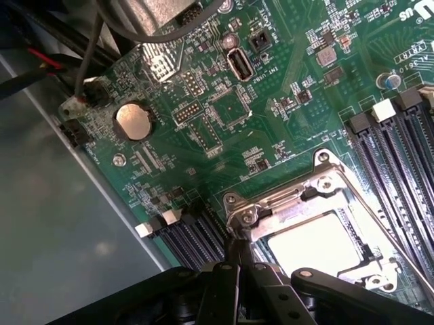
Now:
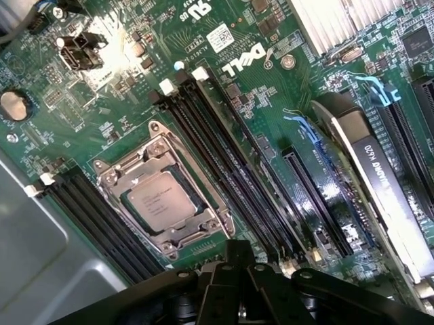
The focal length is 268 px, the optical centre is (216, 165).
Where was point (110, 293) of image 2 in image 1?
out of view
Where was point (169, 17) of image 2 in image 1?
[384, 14]
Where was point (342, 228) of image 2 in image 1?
out of view
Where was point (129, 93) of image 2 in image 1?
[298, 112]
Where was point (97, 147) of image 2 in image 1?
[234, 178]
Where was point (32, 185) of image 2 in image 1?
[148, 224]
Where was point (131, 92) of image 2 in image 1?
[301, 111]
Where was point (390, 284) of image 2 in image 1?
out of view
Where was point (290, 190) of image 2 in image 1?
out of view
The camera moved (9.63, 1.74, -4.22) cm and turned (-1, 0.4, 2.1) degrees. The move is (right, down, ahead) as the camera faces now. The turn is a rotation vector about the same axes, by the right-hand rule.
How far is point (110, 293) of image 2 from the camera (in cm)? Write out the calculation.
In image 1: out of view, so can't triangulate
Depth by eye ≈ 23.8 cm
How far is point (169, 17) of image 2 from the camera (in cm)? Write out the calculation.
In image 1: (384, 14)
Lens distortion: small
Corrected for the turn = (384, 14) rotated by (1, -0.4, -2.1) degrees = (377, 2)
Disparity in x = 377 − 169 = 208 px
Pixels from centre = 377 − 216 = 161 px
Depth = (focal length × move right − pixels from centre × move ahead) ÷ disparity = (268 × 9.63 − 161 × (-4.22)) ÷ 208 = (2580.84 − (-679.42)) ÷ 208 = 3260.26 ÷ 208 = 15.7 cm
